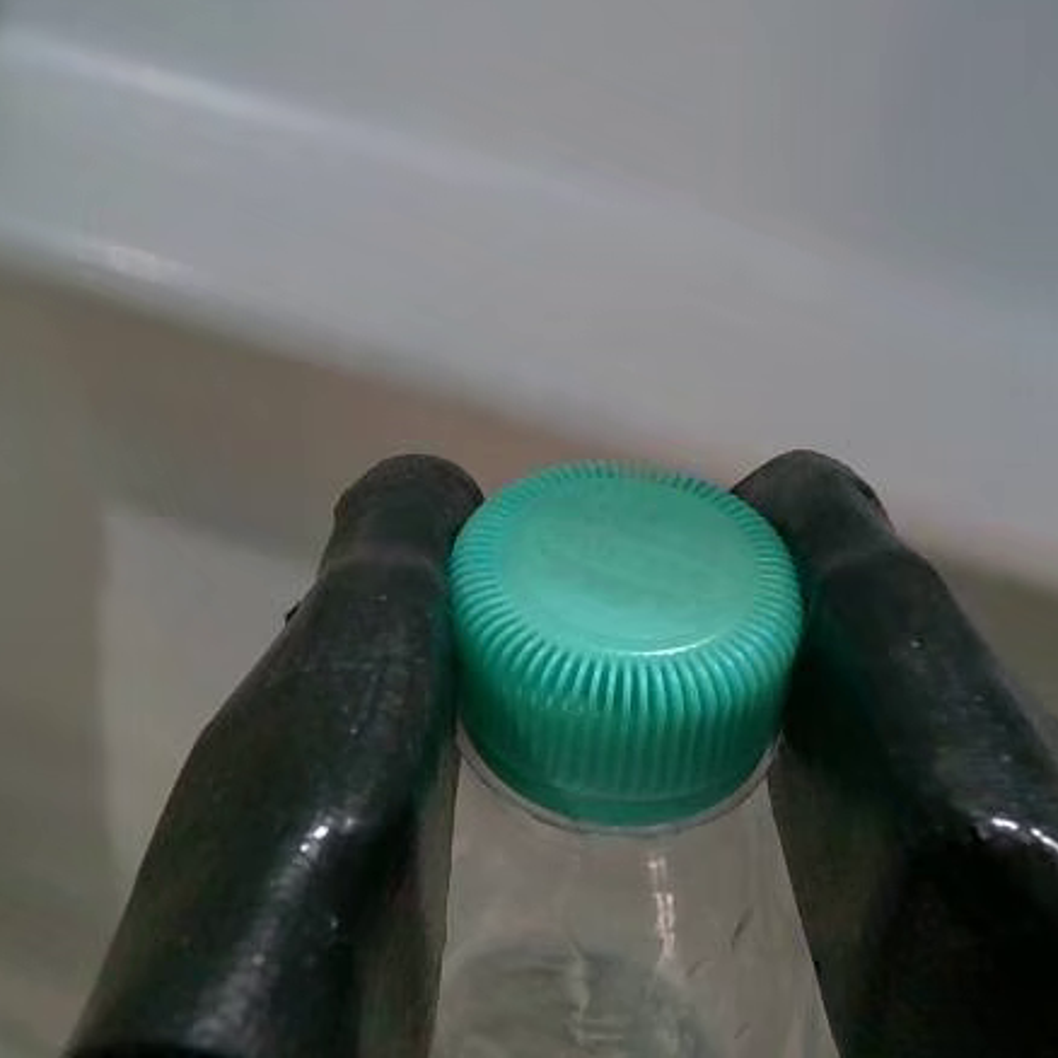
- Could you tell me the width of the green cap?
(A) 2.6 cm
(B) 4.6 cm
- (A) 2.6 cm
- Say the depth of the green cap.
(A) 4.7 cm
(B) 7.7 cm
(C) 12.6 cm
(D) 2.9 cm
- (B) 7.7 cm
